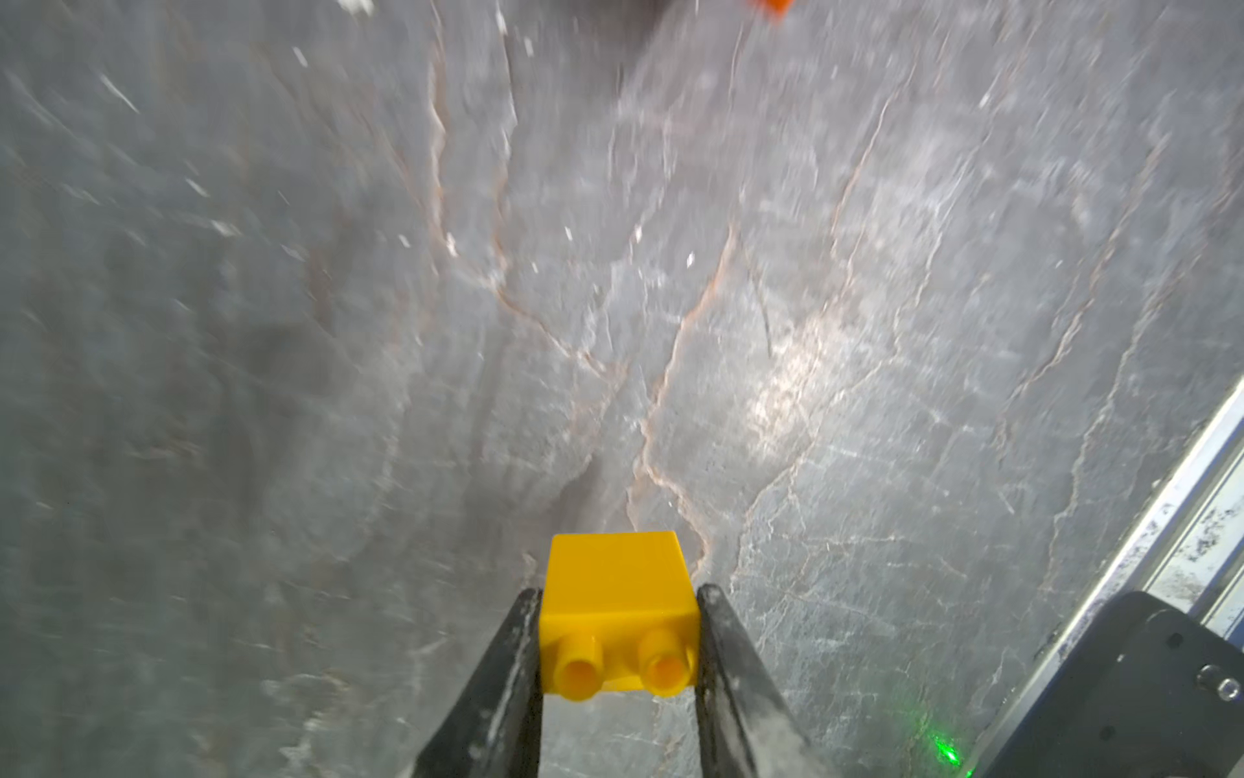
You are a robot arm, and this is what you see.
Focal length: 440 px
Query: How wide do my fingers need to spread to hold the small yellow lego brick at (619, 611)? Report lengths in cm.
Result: 3.0 cm
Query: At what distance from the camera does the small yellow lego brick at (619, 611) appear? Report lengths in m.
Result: 0.080 m
